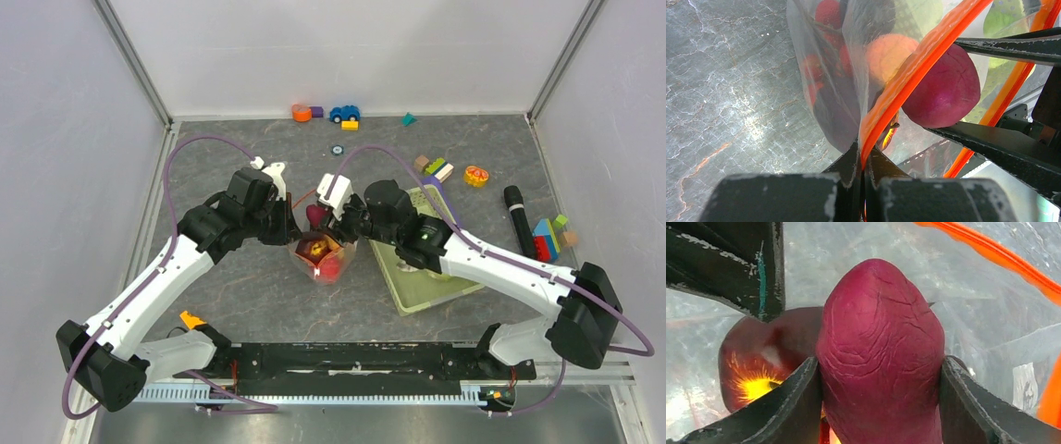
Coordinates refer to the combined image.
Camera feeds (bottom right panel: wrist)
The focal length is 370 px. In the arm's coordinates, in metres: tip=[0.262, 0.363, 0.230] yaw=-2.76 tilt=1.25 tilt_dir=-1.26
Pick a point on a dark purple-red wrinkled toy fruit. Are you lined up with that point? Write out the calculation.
Dark purple-red wrinkled toy fruit: pixel (884, 365)
Spot straight below the gripper: (882, 364)
Error right in the image ≈ -0.004 m
Error up in the image ≈ -0.007 m
Image right, in the arm's axes = (cos(yaw), sin(yaw)) = (cos(-2.76), sin(-2.76)) = (-0.928, -0.372)
Image up, in the arm's axes = (-sin(yaw), cos(yaw)) = (0.372, -0.928)
Move = error right * image right + error up * image up = -0.004 * (-0.928, -0.372) + (-0.007) * (0.372, -0.928) = (0.001, 0.008) m
New position = tip + move = (0.262, 0.363) + (0.001, 0.008) = (0.263, 0.371) m
Length of the move = sqrt(0.001^2 + 0.008^2) = 0.008 m
Lined up (within 0.02 m)? 0.008 < 0.02, so yes
